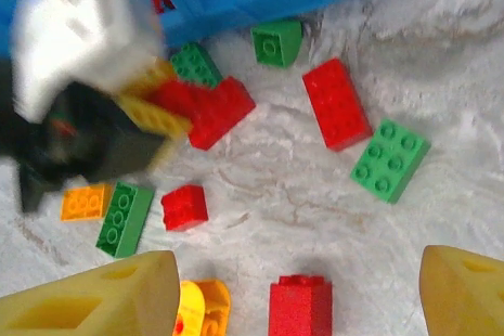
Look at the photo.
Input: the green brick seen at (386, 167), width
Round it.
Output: I'd put it at 3 cm.
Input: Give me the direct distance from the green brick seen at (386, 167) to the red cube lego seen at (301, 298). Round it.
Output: My estimate is 10 cm.
